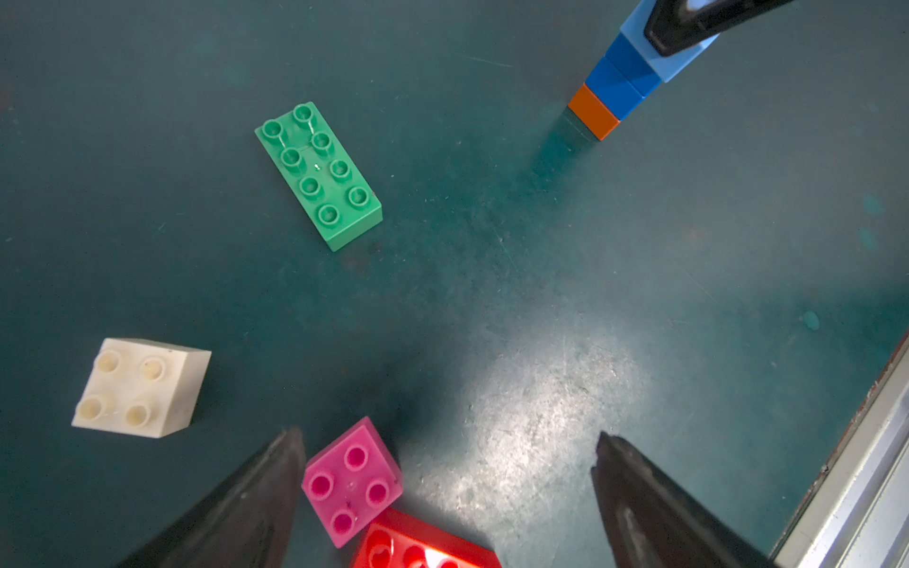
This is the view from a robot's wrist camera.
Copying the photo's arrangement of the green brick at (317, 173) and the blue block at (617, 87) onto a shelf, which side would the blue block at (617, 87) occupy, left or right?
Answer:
right
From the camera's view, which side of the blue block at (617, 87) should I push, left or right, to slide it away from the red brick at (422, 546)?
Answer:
left
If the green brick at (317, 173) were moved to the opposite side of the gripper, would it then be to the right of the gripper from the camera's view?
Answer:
yes
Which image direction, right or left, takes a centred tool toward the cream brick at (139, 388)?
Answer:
left
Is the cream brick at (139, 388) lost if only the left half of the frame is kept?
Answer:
no
